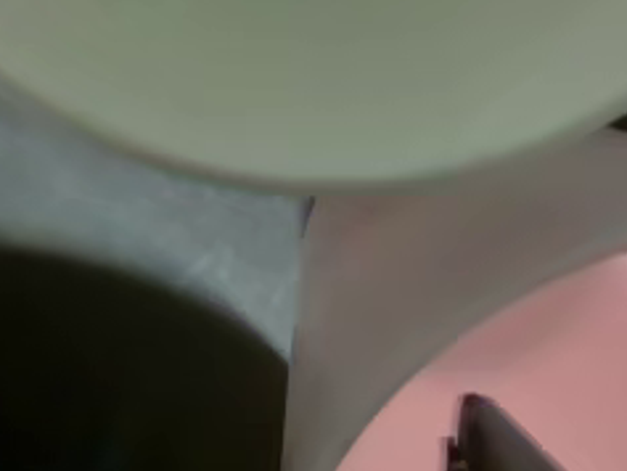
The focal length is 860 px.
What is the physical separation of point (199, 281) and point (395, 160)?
0.074 meters

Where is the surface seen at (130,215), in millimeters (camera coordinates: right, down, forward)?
(-32, -4, 152)

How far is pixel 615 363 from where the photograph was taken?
14.4cm

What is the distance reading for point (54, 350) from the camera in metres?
0.161

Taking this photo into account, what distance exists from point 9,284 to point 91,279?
0.015 metres

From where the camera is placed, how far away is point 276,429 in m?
0.171

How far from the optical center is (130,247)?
155 mm

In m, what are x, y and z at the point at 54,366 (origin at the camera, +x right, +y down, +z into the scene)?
(-0.049, 0.024, 0.162)

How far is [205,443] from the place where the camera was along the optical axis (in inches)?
6.74

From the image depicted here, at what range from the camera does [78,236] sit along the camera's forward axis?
15.3 centimetres

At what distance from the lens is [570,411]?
0.146 m

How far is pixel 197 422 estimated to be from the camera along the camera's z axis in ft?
0.555

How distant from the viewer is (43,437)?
0.167m

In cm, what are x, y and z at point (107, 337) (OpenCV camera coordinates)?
(-3.8, 1.9, 16.1)
